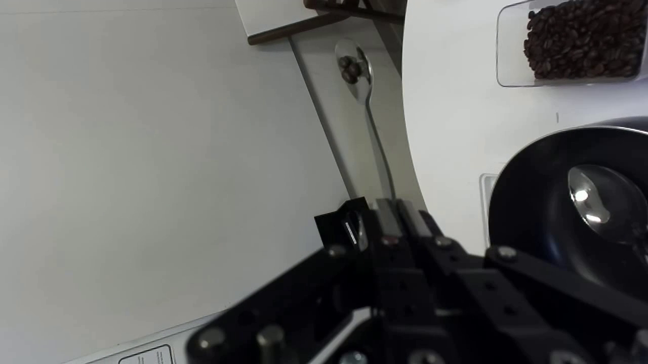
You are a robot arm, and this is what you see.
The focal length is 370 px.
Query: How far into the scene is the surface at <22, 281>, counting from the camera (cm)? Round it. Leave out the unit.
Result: 101
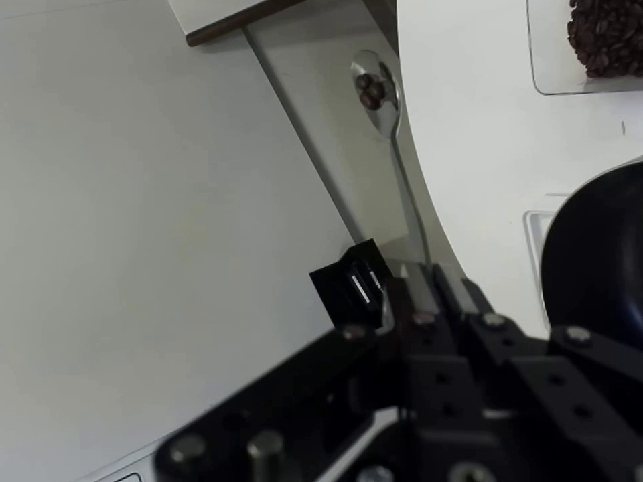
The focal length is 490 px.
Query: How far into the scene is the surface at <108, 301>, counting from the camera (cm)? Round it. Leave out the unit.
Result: 120
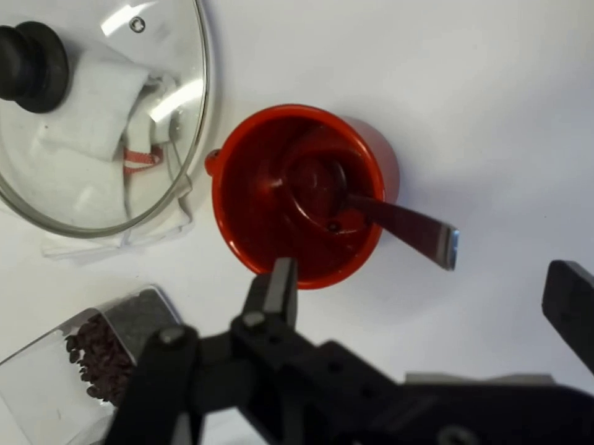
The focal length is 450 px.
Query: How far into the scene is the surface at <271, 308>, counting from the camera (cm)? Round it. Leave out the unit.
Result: 12
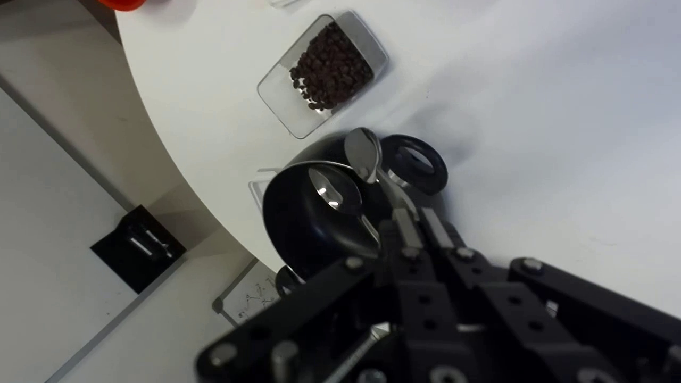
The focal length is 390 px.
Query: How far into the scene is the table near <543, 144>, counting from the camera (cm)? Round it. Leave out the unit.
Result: 44
